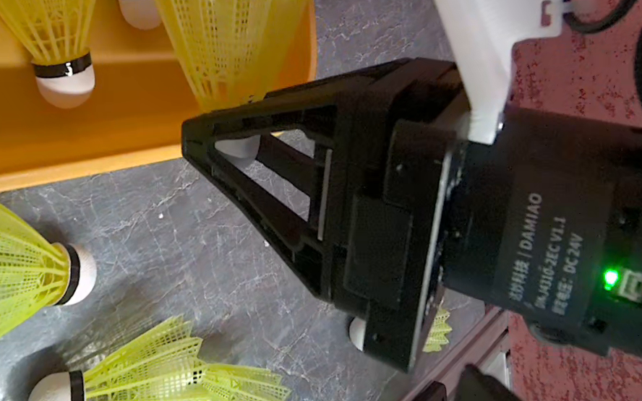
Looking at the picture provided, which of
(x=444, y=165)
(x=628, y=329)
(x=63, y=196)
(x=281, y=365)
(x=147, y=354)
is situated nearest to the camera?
(x=444, y=165)

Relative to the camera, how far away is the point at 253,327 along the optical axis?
0.348 metres

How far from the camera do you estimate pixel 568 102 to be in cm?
64.9

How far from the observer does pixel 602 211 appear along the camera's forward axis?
137 millimetres

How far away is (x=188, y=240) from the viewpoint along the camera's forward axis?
296mm

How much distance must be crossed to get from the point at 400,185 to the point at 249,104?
7.1 cm

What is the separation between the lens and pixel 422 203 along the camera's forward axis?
0.411 ft

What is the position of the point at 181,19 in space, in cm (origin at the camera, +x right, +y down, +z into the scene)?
(-4.9, -6.0, 16.1)

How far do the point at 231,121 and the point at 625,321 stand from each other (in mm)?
121

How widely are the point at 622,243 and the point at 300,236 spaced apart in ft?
0.272

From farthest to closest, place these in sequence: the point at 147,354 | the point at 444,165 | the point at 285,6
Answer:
1. the point at 147,354
2. the point at 285,6
3. the point at 444,165

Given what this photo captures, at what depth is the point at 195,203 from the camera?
0.299 m

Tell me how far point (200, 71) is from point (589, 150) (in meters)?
0.120

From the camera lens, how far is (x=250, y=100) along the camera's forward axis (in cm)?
18.0

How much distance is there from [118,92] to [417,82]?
165 mm

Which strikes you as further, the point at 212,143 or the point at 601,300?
the point at 212,143

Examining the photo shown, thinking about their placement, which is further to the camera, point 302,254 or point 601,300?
point 302,254

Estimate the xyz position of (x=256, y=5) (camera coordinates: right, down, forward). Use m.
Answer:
(-0.022, -0.062, 0.157)

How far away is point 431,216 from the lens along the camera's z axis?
0.125 m

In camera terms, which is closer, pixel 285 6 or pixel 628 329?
pixel 628 329

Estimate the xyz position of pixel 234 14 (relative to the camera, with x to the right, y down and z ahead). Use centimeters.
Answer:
(-2.9, -5.9, 15.8)

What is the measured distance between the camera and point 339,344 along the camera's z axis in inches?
17.11

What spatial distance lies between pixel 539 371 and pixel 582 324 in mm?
660
